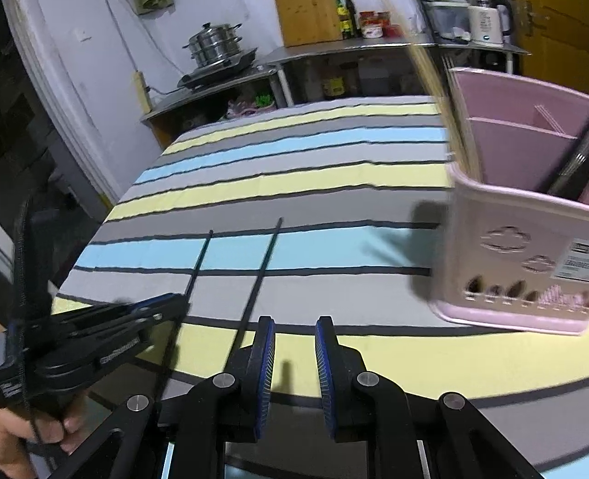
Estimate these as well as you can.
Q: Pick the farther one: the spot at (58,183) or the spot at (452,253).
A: the spot at (58,183)
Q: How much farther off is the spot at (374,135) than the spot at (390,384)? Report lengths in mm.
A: roughly 294 millimeters
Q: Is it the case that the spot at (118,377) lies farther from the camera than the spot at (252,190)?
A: no
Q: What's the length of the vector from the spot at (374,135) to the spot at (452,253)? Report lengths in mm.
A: roughly 273 millimeters
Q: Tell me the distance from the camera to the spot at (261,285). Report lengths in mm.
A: roughly 237 millimeters
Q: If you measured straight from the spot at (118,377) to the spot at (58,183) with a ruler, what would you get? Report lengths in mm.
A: roughly 2703 millimeters
